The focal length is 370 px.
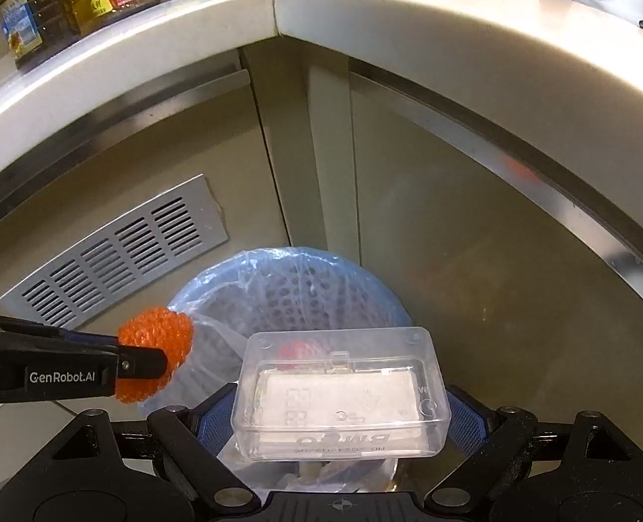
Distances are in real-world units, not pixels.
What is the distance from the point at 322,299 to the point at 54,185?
277mm

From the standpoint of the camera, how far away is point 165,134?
0.259m

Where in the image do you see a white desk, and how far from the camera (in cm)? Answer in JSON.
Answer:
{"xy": [442, 22], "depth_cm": 11.2}

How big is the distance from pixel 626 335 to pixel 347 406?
116 mm

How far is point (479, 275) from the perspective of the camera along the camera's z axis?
0.200 m

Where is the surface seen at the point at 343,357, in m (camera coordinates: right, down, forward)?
(0.008, 0.036, 0.138)

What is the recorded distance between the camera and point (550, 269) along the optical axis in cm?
14.4

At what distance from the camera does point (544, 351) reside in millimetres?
166

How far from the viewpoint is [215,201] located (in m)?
0.323

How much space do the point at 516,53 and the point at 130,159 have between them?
10.42 inches

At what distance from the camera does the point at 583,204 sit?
114 millimetres

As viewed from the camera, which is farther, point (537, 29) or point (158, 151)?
point (158, 151)

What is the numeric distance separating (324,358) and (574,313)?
0.370ft

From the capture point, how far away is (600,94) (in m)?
0.073

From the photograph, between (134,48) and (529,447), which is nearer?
(529,447)

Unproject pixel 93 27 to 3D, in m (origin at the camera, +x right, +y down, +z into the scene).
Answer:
(-0.359, -0.378, 0.416)

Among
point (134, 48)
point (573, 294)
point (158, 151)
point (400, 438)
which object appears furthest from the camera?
point (158, 151)

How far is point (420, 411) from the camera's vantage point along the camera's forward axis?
0.112 meters

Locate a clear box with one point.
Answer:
[342,399]
